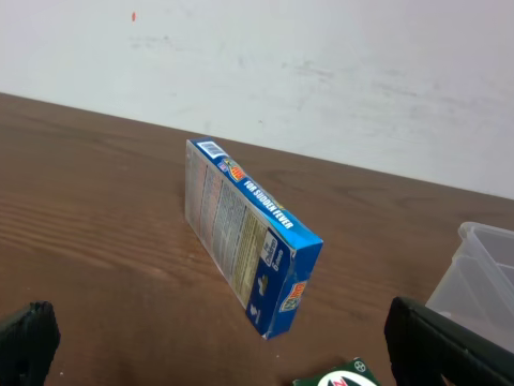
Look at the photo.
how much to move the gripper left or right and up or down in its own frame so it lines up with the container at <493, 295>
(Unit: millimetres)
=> right by 202mm, then down by 103mm
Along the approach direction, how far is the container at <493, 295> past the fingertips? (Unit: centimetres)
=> approx. 12.1cm
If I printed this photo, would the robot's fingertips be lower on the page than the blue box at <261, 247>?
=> yes
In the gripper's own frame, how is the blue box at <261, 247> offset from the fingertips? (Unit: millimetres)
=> right by 36mm, then down by 79mm, then forward by 147mm
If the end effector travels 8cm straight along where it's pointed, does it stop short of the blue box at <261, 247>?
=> yes
